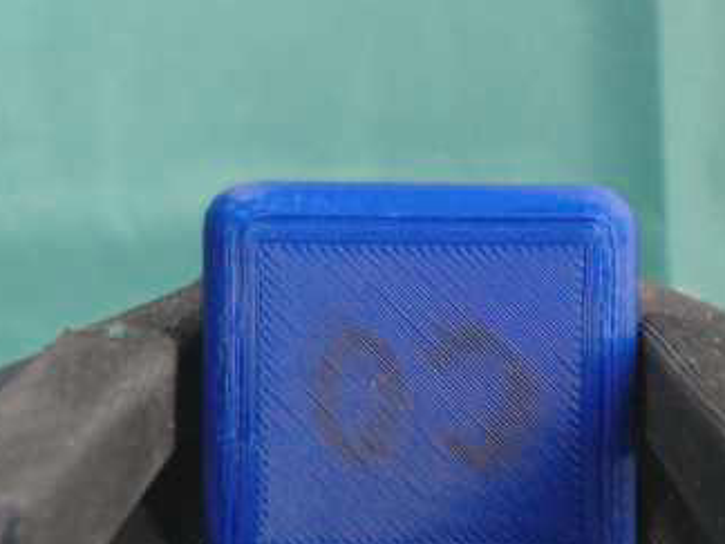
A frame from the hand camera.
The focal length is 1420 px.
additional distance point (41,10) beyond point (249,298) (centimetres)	30
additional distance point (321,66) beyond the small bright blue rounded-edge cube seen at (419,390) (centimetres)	30
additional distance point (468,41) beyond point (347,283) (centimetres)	30
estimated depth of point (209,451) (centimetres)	14
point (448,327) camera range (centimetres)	14
